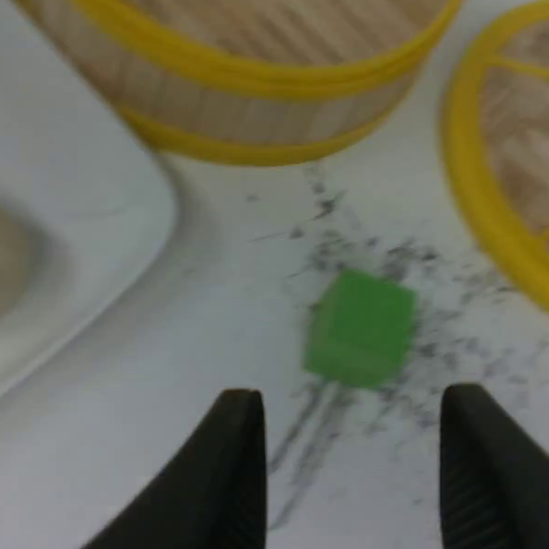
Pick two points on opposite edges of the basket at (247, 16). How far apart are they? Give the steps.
Real size: about 18.6 cm
Edges: (41, 25), (447, 25)
Size in the image = 447 - 41 = 406 px
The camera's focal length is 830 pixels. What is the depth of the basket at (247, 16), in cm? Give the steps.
Depth = focal length * real size / size in the image = 830 * 18.6 / 406 = 38.0 cm
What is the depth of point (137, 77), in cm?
36.3
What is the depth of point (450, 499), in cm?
10.9
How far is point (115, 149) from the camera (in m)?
0.365
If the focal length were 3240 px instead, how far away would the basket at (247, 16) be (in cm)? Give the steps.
Depth = focal length * real size / size in the image = 3240 * 18.6 / 406 = 148.4 cm
